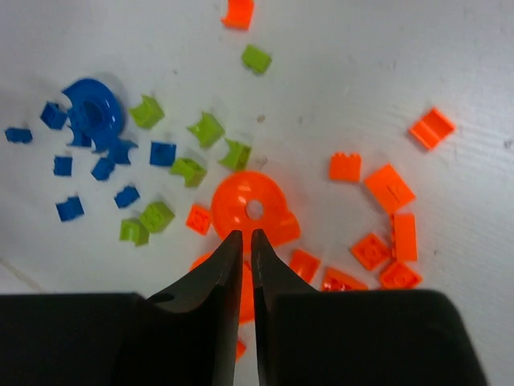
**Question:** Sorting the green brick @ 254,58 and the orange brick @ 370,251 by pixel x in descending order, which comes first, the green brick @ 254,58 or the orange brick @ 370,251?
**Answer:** The orange brick

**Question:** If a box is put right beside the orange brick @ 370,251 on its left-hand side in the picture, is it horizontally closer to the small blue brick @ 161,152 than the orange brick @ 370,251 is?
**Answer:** Yes

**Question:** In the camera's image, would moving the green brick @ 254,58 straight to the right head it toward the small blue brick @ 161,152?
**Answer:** No

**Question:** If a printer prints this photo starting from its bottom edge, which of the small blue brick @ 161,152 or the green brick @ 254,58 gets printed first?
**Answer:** The small blue brick

